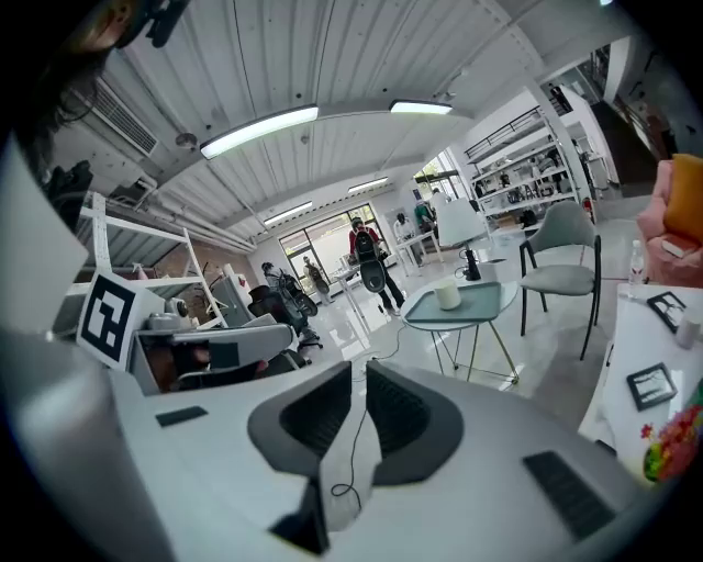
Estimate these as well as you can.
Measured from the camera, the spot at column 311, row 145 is 2.14 m away.
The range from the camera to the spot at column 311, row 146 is 2.17 m.
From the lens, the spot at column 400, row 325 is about 1.97 m away.
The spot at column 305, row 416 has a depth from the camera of 0.06 m.
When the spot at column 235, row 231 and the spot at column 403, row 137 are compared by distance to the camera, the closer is the spot at column 403, row 137.
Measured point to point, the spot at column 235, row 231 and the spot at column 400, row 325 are 4.13 m apart.
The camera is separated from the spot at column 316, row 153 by 2.39 m.
